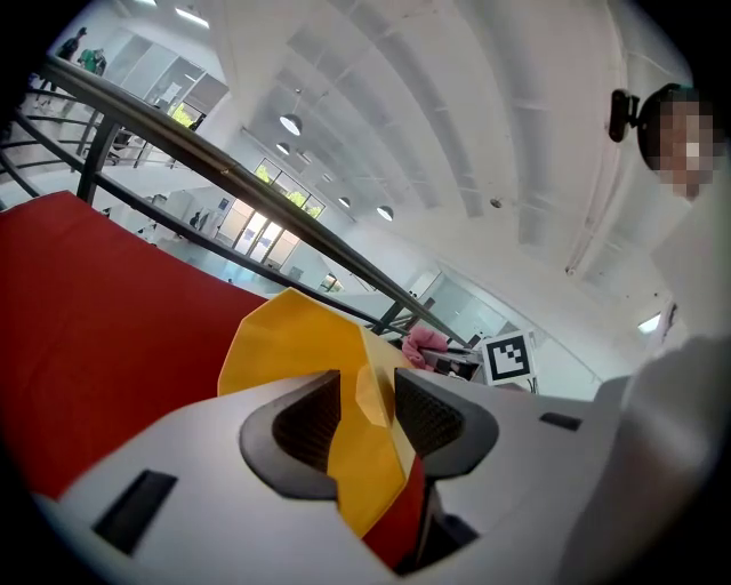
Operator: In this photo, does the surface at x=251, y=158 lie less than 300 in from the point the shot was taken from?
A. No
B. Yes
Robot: B
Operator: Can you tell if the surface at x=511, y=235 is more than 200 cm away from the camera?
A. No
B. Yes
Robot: B
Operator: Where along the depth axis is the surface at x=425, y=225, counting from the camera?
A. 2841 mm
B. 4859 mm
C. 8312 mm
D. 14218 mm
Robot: B
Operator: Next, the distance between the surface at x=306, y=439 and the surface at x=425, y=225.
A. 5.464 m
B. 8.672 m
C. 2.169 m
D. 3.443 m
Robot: A
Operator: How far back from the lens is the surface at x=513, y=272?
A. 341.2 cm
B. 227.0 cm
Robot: A
